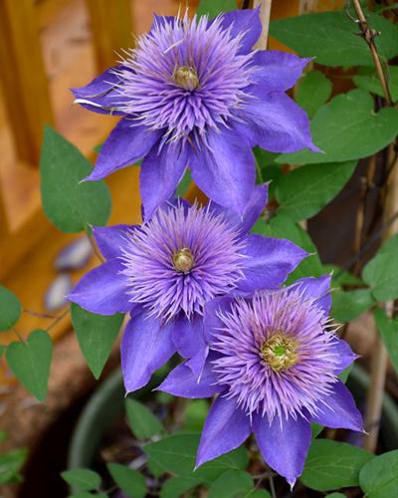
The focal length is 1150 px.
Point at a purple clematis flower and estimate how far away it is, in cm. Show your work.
Location: (198, 107)
Edges: (104, 142), (299, 75)
Size in pixels = sqrt((299 - 104)^2 + (142 - 75)^2) = 206 px
Physical size: about 9.8 cm
Depth = focal length * physical size / size in pixels = 1150 * 9.8 / 206 = 54.7 cm
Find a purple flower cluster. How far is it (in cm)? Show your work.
Location: (212, 241)
Edges: (168, 18), (292, 484)
Size in pixels = sqrt((292 - 168)^2 + (484 - 18)^2) = 482 px
Physical size: about 23.2 cm
Depth = focal length * physical size / size in pixels = 1150 * 23.2 / 482 = 55.4 cm
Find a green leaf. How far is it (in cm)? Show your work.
Location: (70, 187)
Edges: (45, 129), (87, 224)
Size in pixels = sqrt((87 - 45)^2 + (224 - 129)^2) = 104 px
Physical size: about 6.1 cm
Depth = focal length * physical size / size in pixels = 1150 * 6.1 / 104 = 67.5 cm
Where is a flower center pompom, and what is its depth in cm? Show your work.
Location: (185, 78)
Edges: (116, 108), (251, 53)
Size in pixels = sqrt((251 - 116)^2 + (108 - 53)^2) = 146 px
Physical size: about 6.9 cm
Depth = focal length * physical size / size in pixels = 1150 * 6.9 / 146 = 54.3 cm
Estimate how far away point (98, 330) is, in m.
0.626
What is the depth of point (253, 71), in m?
0.547
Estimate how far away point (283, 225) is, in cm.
65.8
